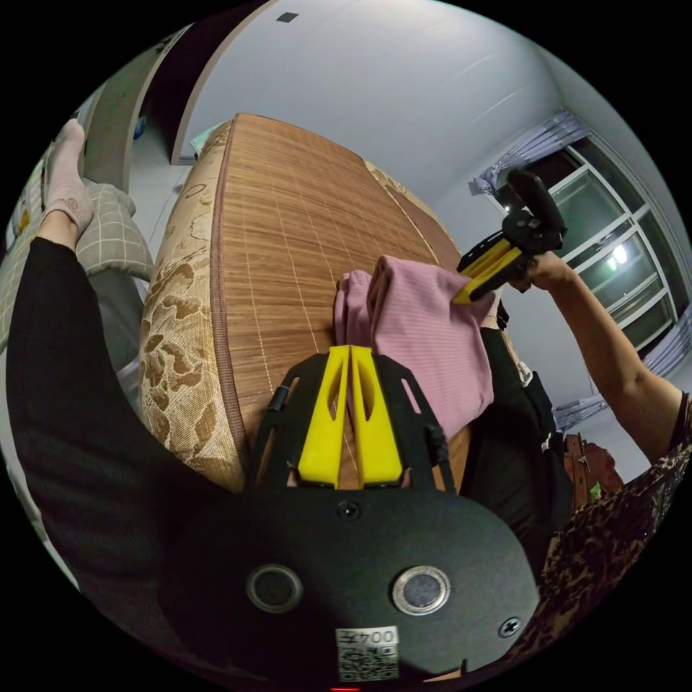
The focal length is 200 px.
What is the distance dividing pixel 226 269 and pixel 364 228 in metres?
0.429

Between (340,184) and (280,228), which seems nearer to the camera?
(280,228)

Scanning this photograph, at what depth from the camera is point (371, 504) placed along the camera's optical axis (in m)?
0.048

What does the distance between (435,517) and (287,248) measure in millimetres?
370

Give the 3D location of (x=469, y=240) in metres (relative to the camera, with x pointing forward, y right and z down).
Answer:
(1.981, 1.445, -1.337)

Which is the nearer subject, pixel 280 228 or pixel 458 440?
pixel 280 228

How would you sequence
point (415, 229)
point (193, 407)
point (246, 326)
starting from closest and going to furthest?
point (193, 407), point (246, 326), point (415, 229)

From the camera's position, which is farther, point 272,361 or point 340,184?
point 340,184

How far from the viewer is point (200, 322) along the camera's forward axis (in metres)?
0.191

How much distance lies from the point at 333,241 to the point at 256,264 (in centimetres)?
20.4

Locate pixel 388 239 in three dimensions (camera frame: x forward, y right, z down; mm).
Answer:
(583, 123, -355)

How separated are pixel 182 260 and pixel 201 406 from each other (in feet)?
0.649

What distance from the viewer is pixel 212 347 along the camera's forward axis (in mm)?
189

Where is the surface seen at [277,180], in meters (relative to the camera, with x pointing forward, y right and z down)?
(0.379, -0.176, -0.423)

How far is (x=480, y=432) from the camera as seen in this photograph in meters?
0.445

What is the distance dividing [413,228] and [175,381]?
1011 mm

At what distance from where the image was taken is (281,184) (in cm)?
38.2

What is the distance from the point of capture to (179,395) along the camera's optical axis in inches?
6.28

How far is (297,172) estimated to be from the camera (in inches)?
17.91

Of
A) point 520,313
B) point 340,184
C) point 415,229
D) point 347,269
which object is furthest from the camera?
point 520,313

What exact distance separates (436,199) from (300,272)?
9.092 feet

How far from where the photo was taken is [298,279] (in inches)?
11.74

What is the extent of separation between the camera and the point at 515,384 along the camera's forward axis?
0.487m
